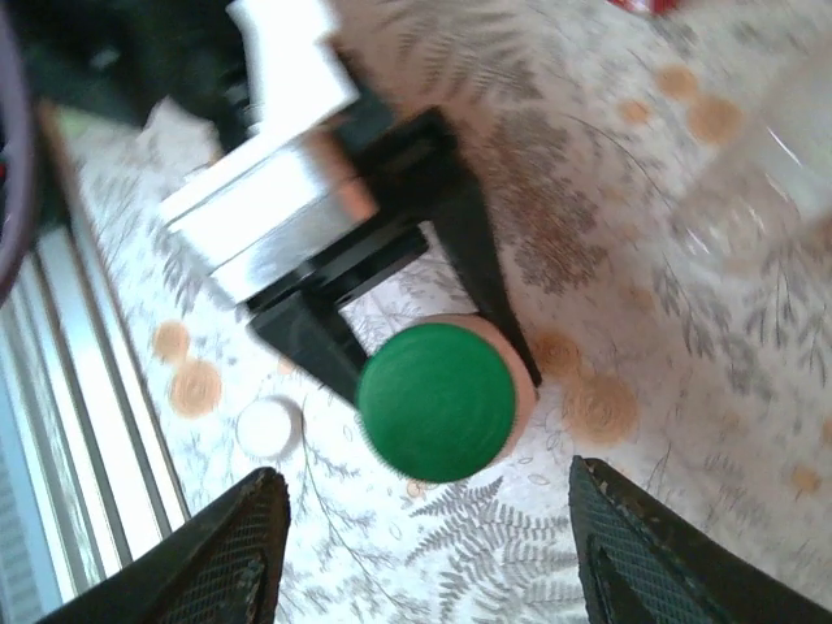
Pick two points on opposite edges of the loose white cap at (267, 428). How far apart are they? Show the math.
True size ≈ 4.2 cm
Opposite edges: (237, 428), (302, 428)
Apparent size = 302 - 237 = 65 px
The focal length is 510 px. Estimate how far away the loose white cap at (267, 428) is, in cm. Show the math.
Distance from the camera = focal length × true size / apparent size = 510 × 4.2 / 65 = 33.0 cm
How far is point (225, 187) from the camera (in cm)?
10.9
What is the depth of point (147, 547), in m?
0.317
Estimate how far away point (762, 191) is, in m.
0.244
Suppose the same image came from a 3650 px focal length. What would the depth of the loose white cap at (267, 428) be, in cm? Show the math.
Distance from the camera = focal length × true size / apparent size = 3650 × 4.2 / 65 = 235.8 cm
